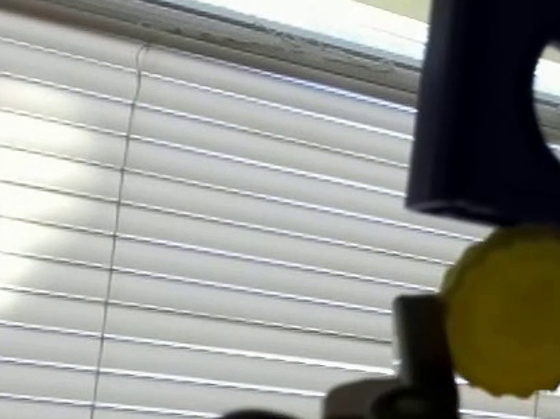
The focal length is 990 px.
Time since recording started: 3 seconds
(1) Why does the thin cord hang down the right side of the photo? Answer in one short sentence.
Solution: The thin cord hangs on the left side of the photo, not the right.
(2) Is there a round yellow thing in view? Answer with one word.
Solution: Yes
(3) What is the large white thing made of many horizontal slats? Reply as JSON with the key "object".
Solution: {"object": "window blinds"}
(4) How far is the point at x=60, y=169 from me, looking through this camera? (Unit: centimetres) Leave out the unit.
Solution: 61.0
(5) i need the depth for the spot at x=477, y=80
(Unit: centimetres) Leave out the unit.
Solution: 14.9
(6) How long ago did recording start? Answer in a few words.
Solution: 3 seconds ago
